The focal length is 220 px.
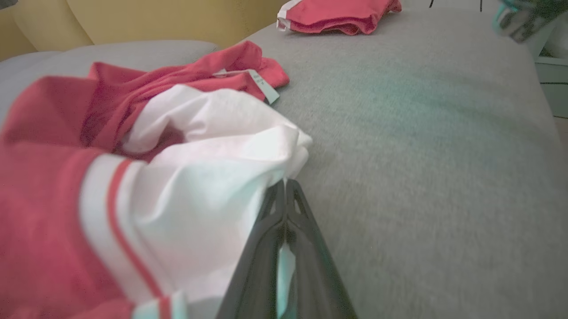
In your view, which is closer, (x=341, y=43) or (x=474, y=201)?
(x=474, y=201)

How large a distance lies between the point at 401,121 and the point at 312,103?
0.077 m

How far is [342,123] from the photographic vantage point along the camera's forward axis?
0.577ft

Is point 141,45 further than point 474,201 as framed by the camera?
Yes

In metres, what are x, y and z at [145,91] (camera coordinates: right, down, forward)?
(-0.105, -0.058, 0.161)

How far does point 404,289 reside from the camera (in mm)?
98

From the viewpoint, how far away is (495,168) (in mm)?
135

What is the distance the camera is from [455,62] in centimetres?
22.2

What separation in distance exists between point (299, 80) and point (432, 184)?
0.541ft

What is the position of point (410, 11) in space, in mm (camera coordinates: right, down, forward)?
(209, -260, 345)

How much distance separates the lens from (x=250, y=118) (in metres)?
0.145

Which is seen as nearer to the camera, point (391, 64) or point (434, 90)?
point (434, 90)

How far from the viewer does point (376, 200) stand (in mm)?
128

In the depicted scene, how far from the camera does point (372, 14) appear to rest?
0.279m

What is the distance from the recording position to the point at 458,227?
114 millimetres

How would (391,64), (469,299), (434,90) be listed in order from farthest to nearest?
(391,64) → (434,90) → (469,299)

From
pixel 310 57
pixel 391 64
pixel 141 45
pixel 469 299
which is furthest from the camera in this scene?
pixel 141 45

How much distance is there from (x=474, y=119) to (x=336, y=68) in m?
0.139

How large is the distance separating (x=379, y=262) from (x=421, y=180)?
0.062m

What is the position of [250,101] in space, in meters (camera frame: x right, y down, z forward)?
(-0.022, -0.046, 0.147)

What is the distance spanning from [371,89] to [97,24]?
1.464 m

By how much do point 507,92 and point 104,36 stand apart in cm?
155.4

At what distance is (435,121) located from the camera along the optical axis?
166 millimetres
